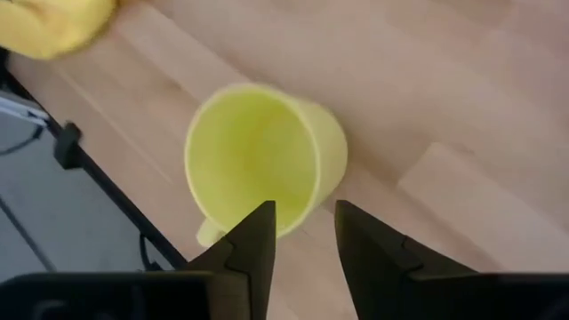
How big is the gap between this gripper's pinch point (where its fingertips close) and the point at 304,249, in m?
0.150

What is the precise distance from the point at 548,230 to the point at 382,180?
0.340 feet

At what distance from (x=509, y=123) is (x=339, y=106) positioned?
0.110m

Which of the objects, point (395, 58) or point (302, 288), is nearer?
point (395, 58)

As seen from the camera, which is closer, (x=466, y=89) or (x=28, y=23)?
(x=466, y=89)

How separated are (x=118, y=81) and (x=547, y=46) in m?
0.368

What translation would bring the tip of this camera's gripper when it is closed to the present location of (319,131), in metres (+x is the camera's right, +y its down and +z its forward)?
(0.008, -0.035, 0.040)

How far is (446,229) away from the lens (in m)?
0.202

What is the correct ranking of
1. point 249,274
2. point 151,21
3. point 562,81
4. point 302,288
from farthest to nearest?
point 151,21
point 302,288
point 562,81
point 249,274

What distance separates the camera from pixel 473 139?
19.0 centimetres

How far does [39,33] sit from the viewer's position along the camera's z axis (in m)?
0.324

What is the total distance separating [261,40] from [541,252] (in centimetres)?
25.0

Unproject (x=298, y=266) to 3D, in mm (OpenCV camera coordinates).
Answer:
(14, 91, 253)

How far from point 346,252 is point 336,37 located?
0.577ft

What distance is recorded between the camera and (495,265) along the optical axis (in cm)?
19.3

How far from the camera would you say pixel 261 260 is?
7.1cm

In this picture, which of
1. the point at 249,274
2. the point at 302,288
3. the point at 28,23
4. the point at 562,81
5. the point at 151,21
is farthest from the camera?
the point at 28,23

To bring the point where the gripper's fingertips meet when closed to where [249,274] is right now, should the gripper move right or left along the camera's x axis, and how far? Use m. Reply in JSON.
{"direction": "left", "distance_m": 0.017}

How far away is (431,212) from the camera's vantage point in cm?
20.5

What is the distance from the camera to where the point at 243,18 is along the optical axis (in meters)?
0.246

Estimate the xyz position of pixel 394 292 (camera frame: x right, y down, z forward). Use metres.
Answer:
(0.025, 0.029, 0.064)

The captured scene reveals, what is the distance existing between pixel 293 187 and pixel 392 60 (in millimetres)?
122

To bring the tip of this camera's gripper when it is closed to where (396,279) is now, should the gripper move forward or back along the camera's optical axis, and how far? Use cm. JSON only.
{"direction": "back", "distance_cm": 4.6}

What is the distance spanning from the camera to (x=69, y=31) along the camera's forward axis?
1.042ft

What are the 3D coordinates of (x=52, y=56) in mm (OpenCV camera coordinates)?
(-280, -129, 348)

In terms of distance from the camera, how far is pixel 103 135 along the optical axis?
0.336 metres

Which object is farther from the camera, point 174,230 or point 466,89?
point 174,230
